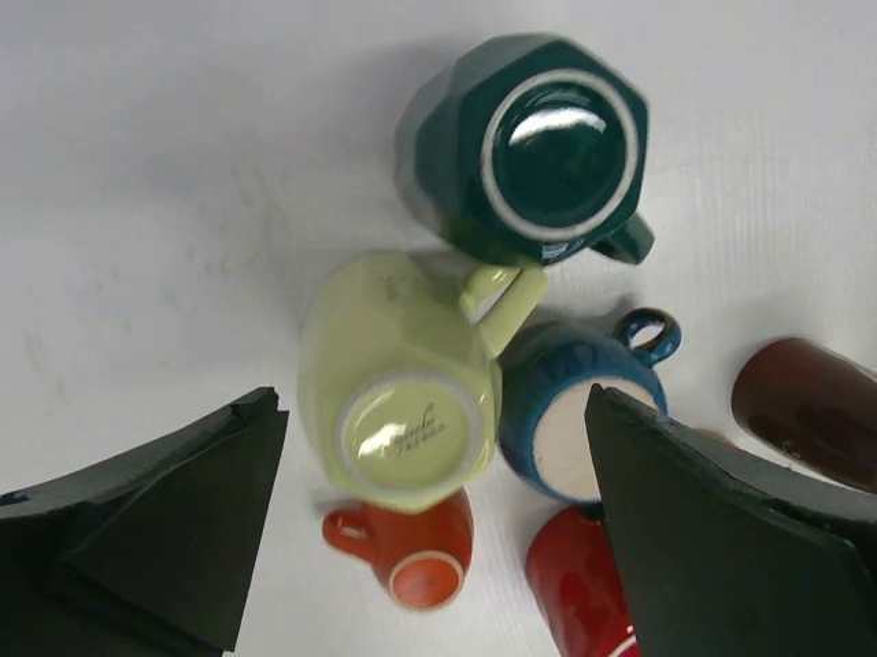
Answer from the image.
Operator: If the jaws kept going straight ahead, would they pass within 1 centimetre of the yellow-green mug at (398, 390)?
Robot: No
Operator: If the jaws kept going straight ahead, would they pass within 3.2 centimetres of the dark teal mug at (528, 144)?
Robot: No
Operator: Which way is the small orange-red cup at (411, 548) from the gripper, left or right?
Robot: Left
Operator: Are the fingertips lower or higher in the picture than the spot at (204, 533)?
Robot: Higher
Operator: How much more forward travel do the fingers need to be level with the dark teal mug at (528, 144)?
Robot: 5.8 centimetres
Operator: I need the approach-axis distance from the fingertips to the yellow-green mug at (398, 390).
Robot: 1.4 centimetres
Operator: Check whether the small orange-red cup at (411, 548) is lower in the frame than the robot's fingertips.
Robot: Yes
